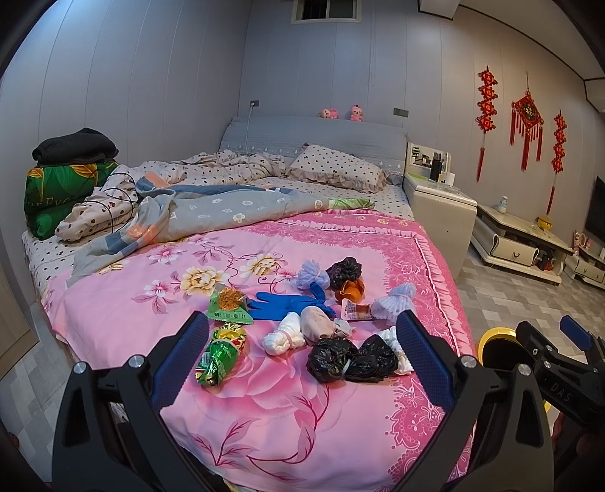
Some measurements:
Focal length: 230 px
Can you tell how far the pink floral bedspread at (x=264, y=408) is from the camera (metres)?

0.21

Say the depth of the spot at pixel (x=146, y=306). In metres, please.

0.34

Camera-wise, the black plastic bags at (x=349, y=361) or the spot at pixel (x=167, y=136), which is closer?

black plastic bags at (x=349, y=361)

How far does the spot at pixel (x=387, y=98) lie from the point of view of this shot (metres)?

1.98

